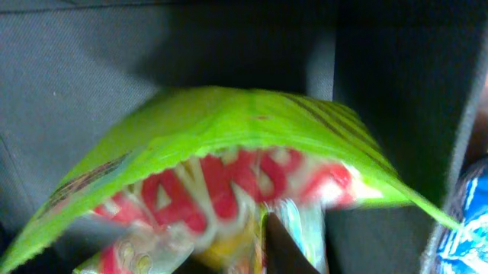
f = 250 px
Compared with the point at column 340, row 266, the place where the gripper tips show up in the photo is higher.
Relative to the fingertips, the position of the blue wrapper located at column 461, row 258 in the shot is lower.
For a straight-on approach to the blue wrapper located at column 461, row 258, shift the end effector 140 mm right and 68 mm down.
